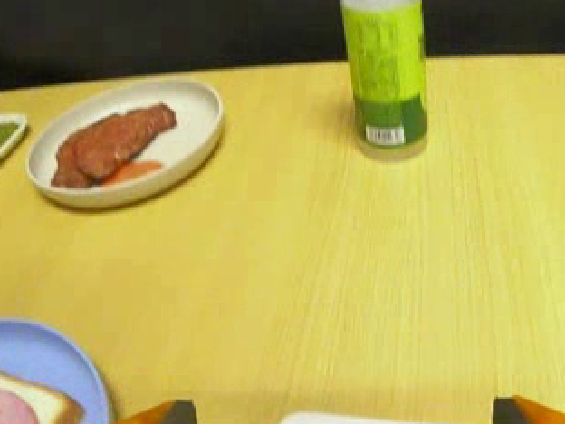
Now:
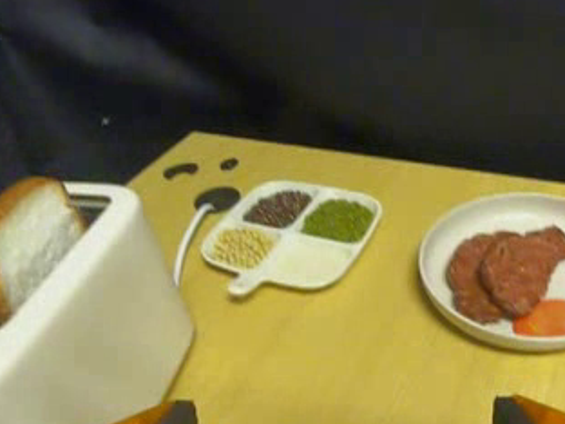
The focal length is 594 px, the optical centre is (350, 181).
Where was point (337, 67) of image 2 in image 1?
[3, 18]
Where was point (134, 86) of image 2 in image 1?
out of view
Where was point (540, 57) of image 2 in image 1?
out of view
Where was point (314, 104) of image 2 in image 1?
out of view
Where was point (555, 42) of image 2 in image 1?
out of view
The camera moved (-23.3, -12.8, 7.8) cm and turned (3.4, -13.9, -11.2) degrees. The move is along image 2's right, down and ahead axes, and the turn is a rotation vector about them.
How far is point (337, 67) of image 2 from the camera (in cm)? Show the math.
In image 1: (3, 18)
Lens distortion: too large to triangulate
Estimated depth ≈ 73.7 cm
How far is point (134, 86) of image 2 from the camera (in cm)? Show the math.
In image 1: out of view, so can't triangulate
Estimated depth ≈ 86.7 cm
